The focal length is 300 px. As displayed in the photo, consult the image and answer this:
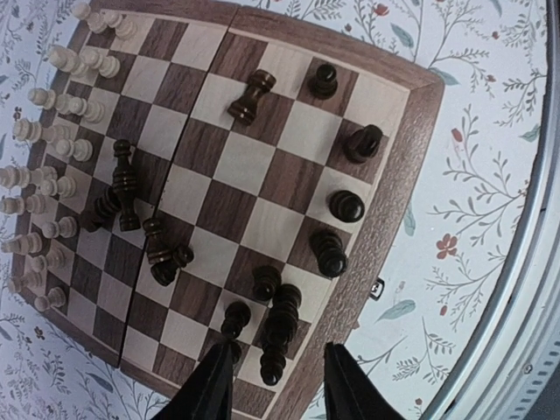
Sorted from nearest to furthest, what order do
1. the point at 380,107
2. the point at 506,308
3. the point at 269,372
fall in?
the point at 269,372, the point at 380,107, the point at 506,308

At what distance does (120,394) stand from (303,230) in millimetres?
245

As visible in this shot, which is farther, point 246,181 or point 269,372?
point 246,181

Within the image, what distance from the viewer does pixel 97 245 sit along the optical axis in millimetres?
187

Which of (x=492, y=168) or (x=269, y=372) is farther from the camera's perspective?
(x=492, y=168)

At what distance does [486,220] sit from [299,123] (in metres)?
0.153

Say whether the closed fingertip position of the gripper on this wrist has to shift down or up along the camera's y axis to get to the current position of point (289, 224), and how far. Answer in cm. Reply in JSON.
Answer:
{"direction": "up", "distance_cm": 4.1}

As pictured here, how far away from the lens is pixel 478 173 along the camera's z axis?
18.2cm

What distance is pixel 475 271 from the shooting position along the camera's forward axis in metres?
0.186

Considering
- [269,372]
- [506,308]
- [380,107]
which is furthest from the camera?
[506,308]

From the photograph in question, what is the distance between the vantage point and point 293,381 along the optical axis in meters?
0.179

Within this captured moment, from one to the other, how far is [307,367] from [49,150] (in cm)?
25.3

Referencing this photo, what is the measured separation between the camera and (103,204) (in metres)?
0.167

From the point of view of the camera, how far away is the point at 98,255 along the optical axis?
18.7cm

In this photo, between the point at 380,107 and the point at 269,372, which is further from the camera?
the point at 380,107

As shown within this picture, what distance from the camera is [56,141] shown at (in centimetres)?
17.6

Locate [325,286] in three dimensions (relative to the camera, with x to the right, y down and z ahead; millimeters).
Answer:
(29, 48, 173)

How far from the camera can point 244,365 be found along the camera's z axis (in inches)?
7.12

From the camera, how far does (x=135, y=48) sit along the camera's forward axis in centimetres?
17.6

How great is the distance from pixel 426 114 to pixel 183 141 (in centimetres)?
15.0

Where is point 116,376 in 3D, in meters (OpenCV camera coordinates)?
(-0.152, 0.162, 0.223)

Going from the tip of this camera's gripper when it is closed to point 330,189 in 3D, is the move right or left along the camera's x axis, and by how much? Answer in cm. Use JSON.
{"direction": "right", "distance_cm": 3.0}

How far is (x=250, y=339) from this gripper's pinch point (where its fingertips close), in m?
0.094

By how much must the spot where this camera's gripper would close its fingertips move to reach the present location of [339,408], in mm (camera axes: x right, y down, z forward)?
(18, 8, -21)

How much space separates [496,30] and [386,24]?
10.3 centimetres

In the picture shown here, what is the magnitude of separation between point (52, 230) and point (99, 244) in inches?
1.42

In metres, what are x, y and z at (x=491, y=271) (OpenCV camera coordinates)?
(0.163, 0.050, 0.184)
